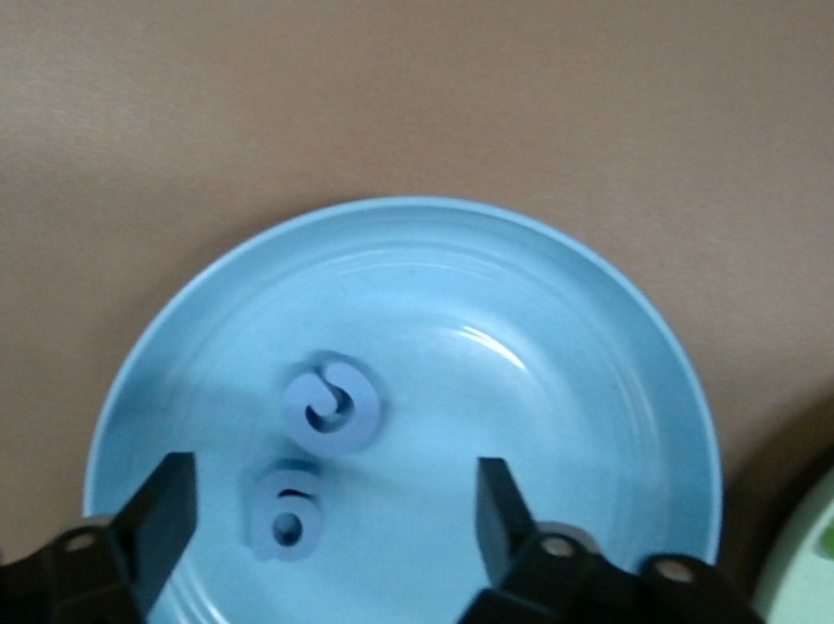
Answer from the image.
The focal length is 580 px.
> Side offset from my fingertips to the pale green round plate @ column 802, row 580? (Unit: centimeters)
I'd say 15.7 cm to the right.
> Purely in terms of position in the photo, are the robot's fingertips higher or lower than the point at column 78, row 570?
The robot's fingertips are higher in the photo.
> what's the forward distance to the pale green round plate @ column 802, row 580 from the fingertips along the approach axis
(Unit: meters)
About 0.027 m.
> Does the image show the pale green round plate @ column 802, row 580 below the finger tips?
Yes.
